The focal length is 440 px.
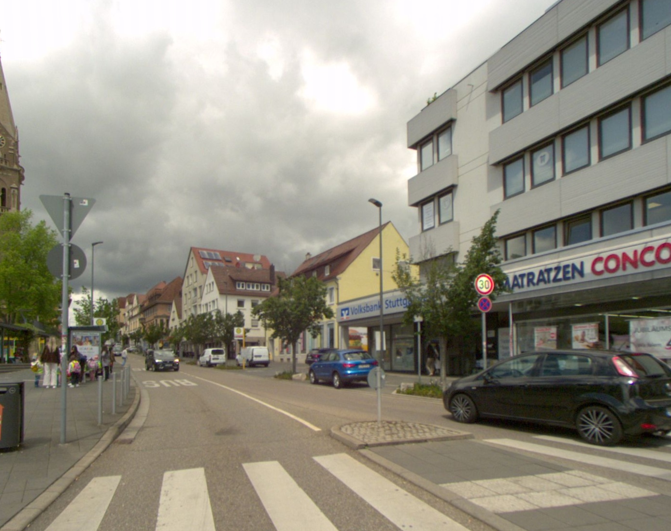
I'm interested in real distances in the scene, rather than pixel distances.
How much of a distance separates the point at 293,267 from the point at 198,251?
2153cm

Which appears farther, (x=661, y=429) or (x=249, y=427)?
(x=249, y=427)

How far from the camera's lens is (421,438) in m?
7.18

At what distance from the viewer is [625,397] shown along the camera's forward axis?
644cm

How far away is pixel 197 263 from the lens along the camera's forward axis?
68318 millimetres

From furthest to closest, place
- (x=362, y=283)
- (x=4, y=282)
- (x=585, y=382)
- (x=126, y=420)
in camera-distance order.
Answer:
(x=4, y=282) > (x=362, y=283) > (x=126, y=420) > (x=585, y=382)

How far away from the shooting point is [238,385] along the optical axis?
19460mm

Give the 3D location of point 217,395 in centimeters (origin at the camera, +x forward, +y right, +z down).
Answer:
(1510, -439, 467)

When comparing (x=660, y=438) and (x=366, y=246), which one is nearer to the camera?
(x=660, y=438)

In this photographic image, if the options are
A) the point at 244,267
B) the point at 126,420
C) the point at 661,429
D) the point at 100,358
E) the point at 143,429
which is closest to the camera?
the point at 661,429

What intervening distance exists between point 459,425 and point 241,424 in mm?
4694

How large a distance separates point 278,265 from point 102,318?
44.3 metres

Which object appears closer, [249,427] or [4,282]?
[249,427]

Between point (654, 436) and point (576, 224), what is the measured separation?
53.8ft

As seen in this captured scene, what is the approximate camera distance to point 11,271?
44.1 m

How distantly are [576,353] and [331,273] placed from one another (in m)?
27.7

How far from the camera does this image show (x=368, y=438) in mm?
7235

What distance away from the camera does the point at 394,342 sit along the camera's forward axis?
2757 cm

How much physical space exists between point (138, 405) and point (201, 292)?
56415 millimetres

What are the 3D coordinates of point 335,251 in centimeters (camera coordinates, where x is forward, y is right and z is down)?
(4954, -42, -137)

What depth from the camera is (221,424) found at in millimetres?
9217

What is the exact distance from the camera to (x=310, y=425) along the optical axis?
888 centimetres

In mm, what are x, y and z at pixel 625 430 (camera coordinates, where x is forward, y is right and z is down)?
(6438, 4042, 2351)
